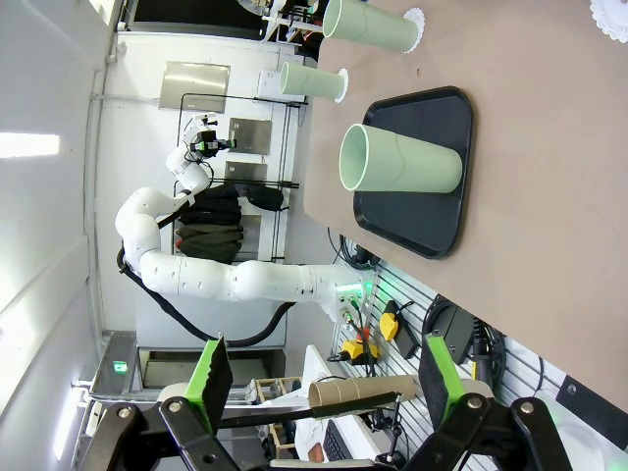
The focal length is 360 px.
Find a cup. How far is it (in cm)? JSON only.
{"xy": [402, 162], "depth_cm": 43.0}
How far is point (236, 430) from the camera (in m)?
3.15
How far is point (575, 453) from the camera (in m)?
0.34
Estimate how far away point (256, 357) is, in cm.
500.4
